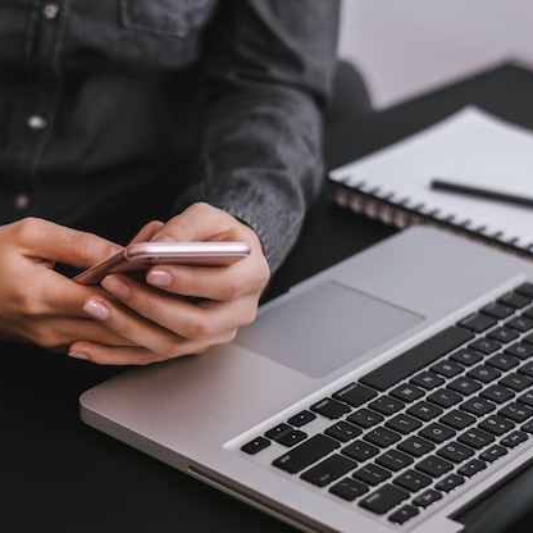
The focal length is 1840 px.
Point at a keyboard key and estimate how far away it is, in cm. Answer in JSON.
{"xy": [417, 358], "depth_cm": 134.5}
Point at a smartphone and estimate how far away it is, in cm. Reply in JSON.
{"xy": [165, 255], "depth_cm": 123.0}
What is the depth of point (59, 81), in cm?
169.0
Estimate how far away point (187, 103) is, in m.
1.831
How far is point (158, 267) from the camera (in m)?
1.259
